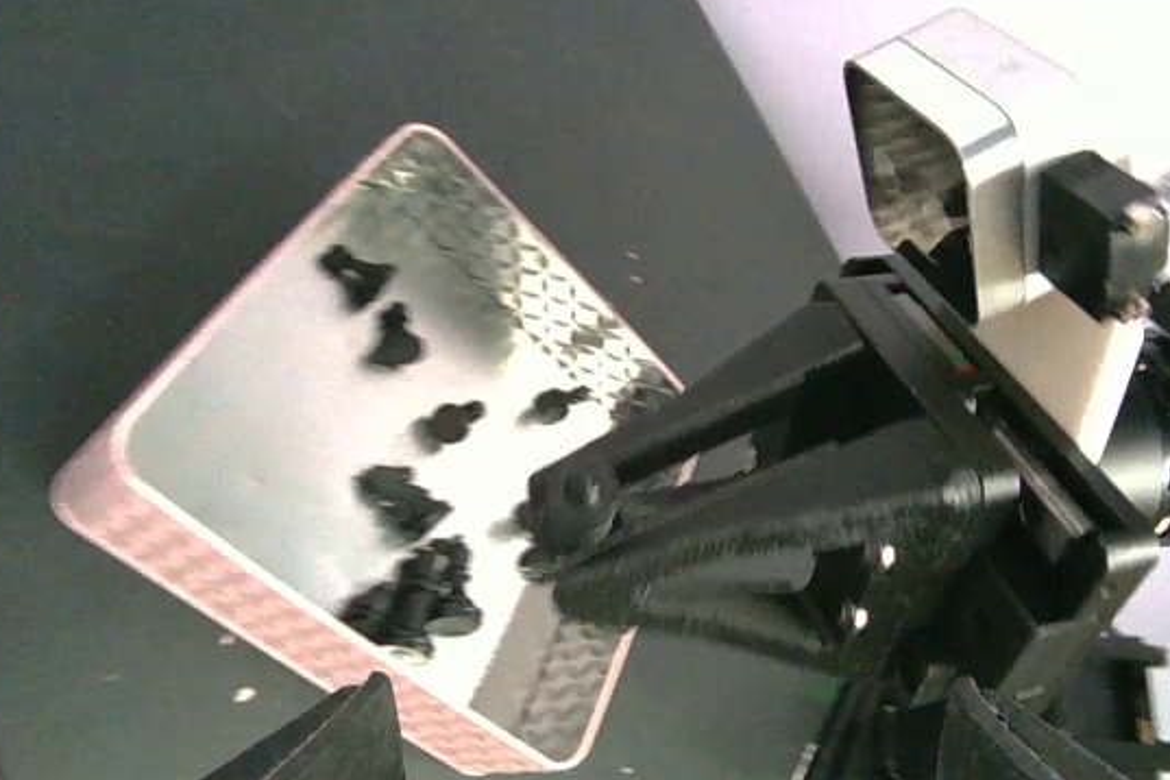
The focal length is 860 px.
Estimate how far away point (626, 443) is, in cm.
18.0
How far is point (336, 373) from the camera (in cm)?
30.6
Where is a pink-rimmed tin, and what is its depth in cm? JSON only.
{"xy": [205, 543], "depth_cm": 21.5}
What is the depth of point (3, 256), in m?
0.242
